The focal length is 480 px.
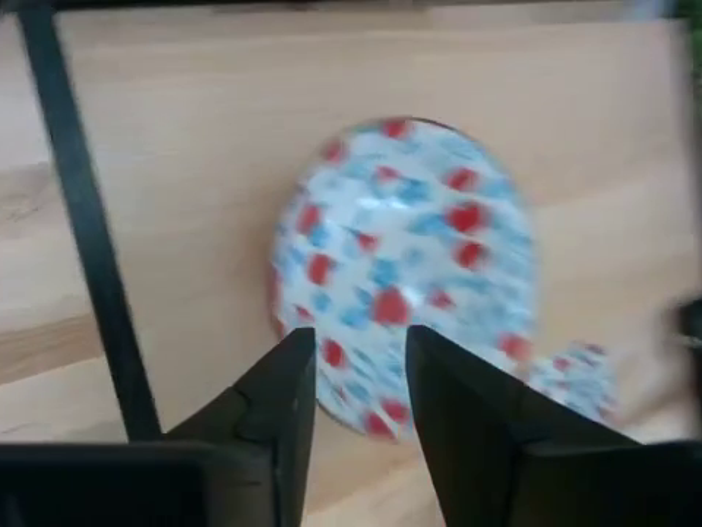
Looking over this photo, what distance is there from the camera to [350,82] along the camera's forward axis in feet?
0.730

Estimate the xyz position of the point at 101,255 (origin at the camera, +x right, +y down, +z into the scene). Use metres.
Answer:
(-0.084, -0.003, 0.155)

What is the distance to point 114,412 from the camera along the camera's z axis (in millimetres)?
309

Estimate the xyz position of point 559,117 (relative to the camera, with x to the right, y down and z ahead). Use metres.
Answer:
(0.124, -0.087, 0.290)

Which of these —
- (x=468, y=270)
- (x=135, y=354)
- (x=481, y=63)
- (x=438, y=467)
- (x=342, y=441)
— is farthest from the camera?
(x=342, y=441)

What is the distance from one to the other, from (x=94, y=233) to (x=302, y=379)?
0.368 feet

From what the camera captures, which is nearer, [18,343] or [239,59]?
[239,59]

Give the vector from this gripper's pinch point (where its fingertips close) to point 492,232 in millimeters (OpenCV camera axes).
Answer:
(58, -34, 100)

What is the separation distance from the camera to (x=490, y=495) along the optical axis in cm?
6.8

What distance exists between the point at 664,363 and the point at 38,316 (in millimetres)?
663

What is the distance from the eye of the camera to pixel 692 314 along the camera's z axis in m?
0.599

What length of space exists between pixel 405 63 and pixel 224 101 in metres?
0.095

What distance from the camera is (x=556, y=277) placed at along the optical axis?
0.292m

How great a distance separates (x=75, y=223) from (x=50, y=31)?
63 millimetres

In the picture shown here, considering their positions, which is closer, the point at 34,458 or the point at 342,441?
the point at 34,458

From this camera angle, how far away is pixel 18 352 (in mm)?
284

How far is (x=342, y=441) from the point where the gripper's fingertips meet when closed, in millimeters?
309

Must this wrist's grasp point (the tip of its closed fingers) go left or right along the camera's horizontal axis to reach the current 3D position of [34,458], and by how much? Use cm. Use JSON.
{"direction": "left", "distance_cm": 2.7}

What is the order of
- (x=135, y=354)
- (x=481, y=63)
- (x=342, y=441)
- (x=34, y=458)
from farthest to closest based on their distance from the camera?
(x=342, y=441), (x=481, y=63), (x=135, y=354), (x=34, y=458)

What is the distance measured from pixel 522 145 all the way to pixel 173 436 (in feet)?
0.863

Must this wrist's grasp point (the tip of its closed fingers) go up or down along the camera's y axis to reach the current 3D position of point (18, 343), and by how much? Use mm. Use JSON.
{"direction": "down", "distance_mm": 30}

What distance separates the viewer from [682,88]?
1.160 ft

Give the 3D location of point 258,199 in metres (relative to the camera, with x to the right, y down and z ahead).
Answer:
(-0.041, -0.028, 0.205)

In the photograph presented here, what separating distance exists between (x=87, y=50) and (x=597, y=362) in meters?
0.491

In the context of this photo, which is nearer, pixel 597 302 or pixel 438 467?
pixel 438 467

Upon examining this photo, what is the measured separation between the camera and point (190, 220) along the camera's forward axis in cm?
19.2

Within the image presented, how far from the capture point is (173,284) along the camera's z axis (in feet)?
0.620
